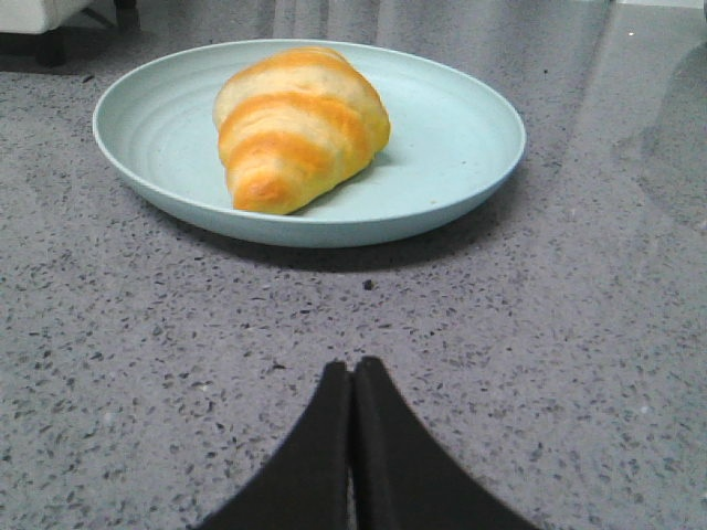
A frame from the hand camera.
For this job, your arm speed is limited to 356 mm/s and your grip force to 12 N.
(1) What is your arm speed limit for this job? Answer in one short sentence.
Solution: My arm speed limit is 356 mm/s.
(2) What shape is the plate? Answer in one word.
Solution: Round
(3) The golden-orange croissant at (x=299, y=126) closer than 57 cm to the lens?
Solution: Yes.
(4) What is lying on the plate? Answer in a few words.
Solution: A croissant-shaped pastry
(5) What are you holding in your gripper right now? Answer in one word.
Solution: Nothing
